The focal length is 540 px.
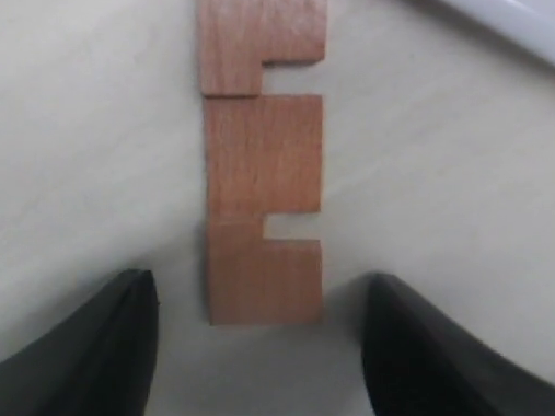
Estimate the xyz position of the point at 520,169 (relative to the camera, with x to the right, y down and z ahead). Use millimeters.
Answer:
(51, -8, 115)

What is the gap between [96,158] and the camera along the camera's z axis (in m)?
0.115

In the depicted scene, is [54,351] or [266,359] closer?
[54,351]

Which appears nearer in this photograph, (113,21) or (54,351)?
(54,351)

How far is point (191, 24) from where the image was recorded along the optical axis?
0.108 meters

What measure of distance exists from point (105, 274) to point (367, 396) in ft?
0.221

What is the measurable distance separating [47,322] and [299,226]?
62 millimetres

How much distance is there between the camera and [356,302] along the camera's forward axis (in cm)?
12.3

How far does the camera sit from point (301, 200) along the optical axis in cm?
11.7

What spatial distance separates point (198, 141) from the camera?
114mm

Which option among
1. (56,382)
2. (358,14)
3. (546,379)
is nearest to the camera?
(56,382)

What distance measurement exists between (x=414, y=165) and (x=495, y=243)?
0.083 ft

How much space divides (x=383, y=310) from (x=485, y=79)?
5.1 centimetres

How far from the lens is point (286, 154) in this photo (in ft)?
0.374

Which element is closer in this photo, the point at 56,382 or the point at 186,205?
the point at 56,382

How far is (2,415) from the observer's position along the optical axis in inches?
2.44

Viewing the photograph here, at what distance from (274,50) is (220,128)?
1.9cm

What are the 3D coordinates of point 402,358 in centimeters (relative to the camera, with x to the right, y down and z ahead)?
(2.2, 2.6, 9.6)

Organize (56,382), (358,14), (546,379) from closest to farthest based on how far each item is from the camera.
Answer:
(56,382) → (358,14) → (546,379)

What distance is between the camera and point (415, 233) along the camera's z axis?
11.9 centimetres

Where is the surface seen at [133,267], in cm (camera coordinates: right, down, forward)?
(-3.3, 1.3, 12.1)

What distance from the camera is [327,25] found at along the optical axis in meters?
0.108
